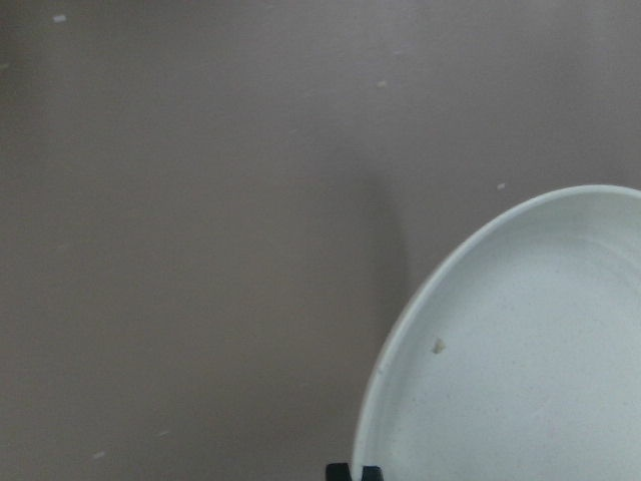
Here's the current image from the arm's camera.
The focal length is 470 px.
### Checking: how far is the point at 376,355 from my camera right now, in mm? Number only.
289

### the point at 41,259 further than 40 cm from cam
no

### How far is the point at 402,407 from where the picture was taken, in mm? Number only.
175

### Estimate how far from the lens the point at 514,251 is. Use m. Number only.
0.19

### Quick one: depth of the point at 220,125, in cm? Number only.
26

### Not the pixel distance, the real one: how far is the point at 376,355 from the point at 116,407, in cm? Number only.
15

